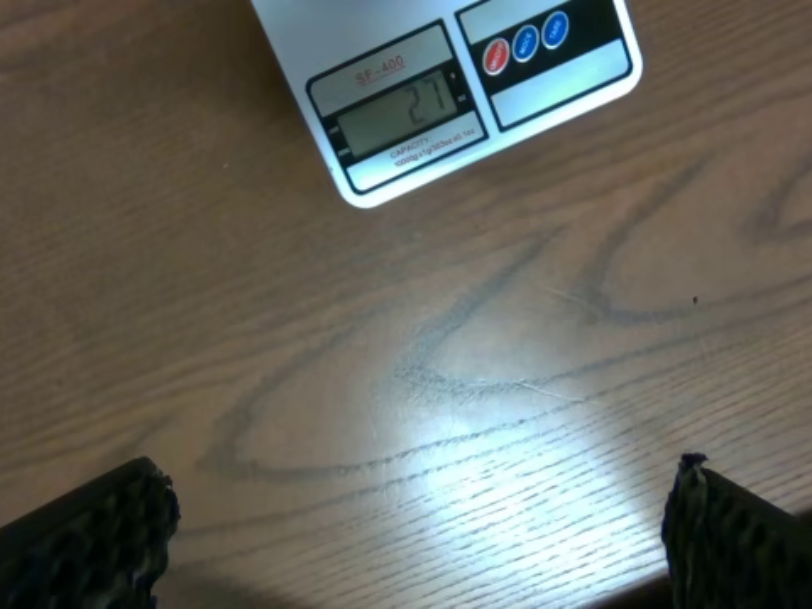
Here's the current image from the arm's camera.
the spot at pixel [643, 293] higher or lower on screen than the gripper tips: higher
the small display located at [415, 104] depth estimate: 24.7 cm
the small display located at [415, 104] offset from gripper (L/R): 0.4 cm to the left
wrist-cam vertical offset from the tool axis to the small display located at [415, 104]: 4.5 cm up
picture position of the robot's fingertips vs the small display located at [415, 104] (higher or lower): lower
